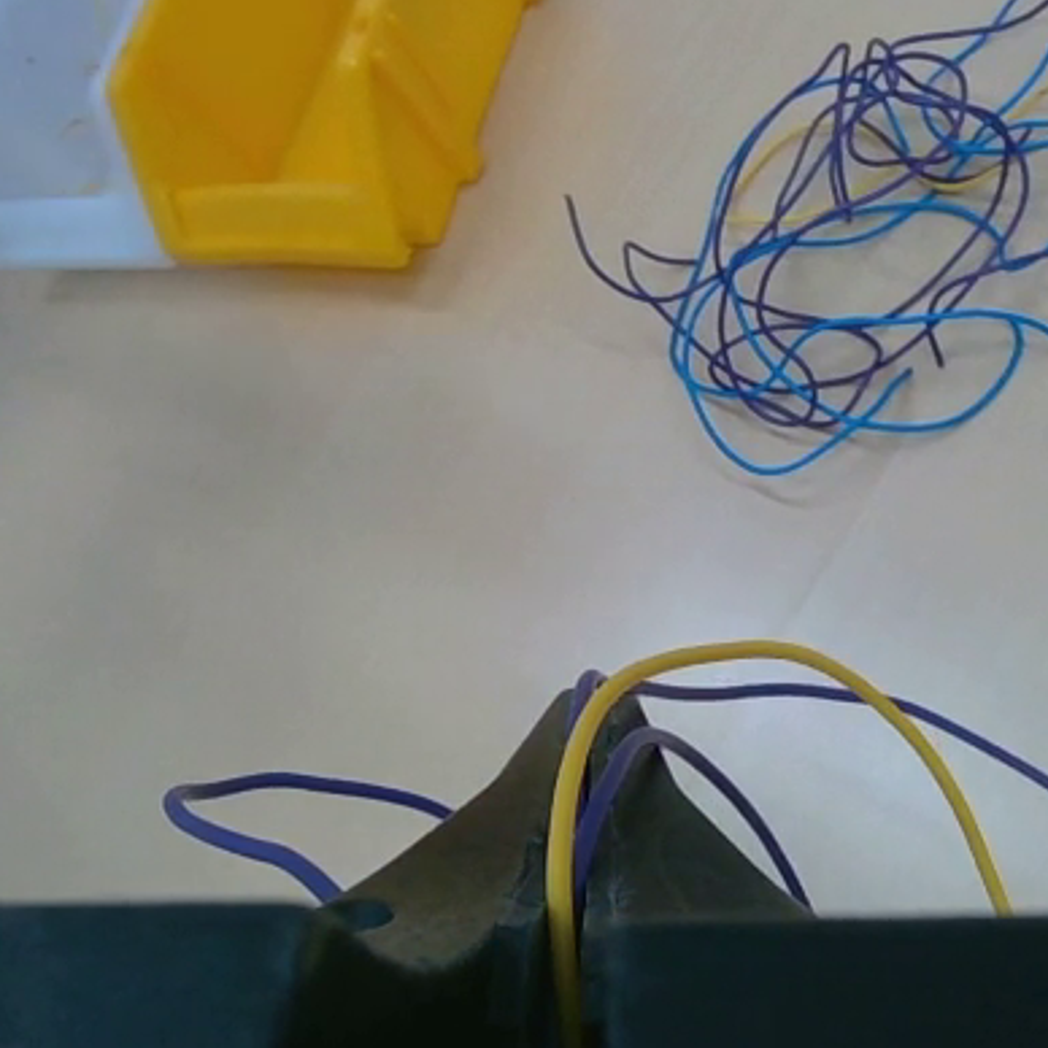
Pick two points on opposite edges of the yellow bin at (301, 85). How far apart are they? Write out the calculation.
Actual size ≈ 13.9 cm
Edges: (109, 95), (490, 95)
Size in pixels = 490 − 109 = 381 px
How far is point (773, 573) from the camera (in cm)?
30.5
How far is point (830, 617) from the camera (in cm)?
29.4
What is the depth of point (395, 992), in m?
0.041
